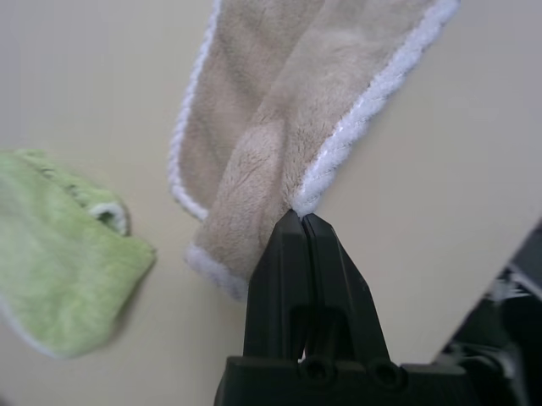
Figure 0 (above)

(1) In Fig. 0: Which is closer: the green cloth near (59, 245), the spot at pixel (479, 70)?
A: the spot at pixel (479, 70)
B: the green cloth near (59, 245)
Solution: A
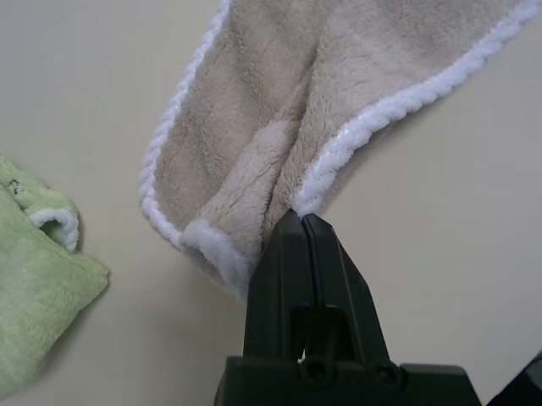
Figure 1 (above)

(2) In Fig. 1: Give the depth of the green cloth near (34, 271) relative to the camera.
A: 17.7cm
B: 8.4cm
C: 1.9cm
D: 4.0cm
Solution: A
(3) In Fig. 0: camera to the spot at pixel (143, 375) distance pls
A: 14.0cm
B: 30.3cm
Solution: B
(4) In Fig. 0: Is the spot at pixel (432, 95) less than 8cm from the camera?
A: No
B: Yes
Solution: A
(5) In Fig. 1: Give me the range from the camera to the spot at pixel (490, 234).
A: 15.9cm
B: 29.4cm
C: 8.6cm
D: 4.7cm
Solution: A
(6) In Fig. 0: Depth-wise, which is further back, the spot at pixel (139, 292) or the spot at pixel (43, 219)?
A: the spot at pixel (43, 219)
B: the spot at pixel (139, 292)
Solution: B
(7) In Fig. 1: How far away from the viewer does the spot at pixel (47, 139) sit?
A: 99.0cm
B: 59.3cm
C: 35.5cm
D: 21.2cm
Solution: D
